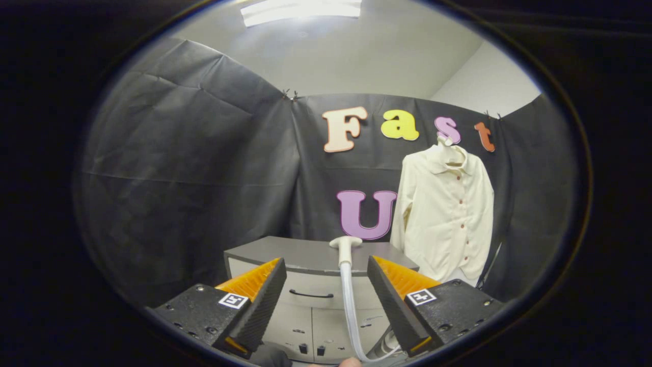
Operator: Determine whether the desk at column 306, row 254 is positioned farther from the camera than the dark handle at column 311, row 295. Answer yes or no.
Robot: yes
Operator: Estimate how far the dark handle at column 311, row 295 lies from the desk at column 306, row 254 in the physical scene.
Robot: 0.158 metres
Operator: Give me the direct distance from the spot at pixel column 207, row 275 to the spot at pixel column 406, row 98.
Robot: 1.597 metres
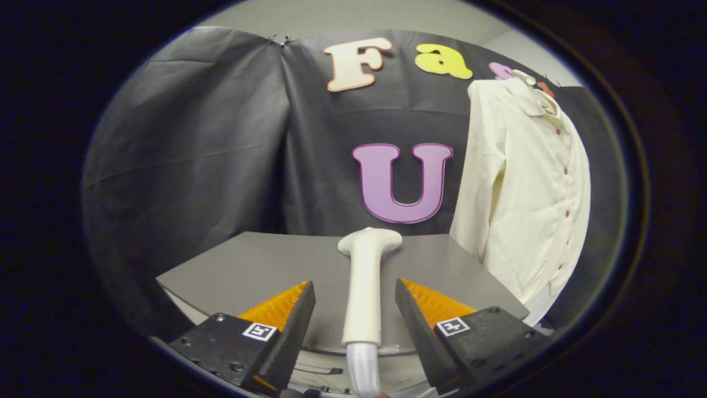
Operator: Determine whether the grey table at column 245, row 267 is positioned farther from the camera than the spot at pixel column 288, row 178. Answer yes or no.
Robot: no
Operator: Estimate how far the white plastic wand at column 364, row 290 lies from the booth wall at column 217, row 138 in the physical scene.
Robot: 0.516 metres
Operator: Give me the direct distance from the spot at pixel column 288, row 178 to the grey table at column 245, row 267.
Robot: 0.358 metres
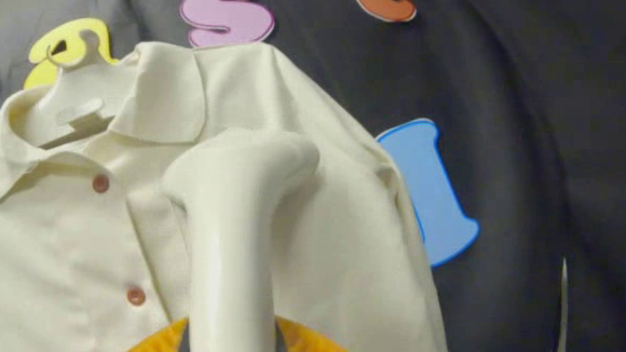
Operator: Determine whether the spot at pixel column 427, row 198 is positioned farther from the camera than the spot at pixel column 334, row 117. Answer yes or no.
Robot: yes
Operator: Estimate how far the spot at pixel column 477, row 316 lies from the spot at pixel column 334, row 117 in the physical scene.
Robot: 0.556 metres
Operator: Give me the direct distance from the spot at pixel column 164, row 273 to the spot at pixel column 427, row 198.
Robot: 0.530 metres
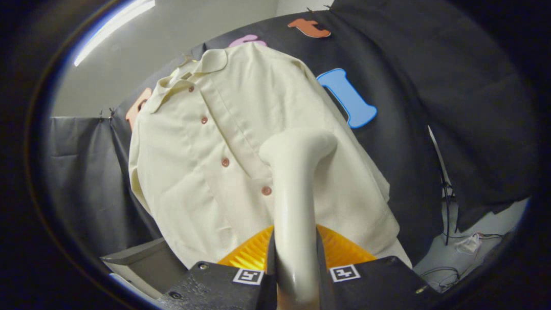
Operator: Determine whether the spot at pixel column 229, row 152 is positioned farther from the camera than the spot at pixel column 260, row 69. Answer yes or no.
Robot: no
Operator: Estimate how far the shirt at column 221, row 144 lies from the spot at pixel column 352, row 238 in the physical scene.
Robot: 0.261 metres
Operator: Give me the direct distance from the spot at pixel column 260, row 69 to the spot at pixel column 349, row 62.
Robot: 0.579 metres
